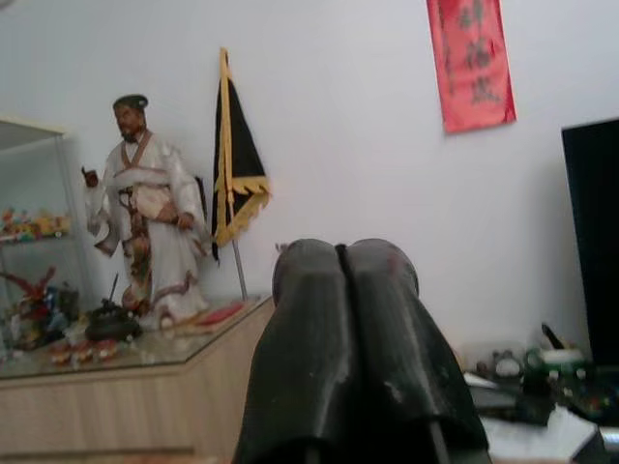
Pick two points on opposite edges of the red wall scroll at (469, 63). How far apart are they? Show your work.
True span ≈ 19.1 cm
Edge pixels: (436, 68), (506, 58)
Span in the image = √((506 - 436)² + (68 - 58)²) = 71 px
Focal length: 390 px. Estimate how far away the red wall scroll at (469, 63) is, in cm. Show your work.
Distance = focal length · true span / span in the image = 390 · 19.1 / 71 = 104.9 cm
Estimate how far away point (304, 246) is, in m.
0.092
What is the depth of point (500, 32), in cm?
108.0
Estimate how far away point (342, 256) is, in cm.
8.8
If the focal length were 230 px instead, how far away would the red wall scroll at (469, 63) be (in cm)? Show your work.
Distance = focal length · true span / span in the image = 230 · 19.1 / 71 = 61.9 cm
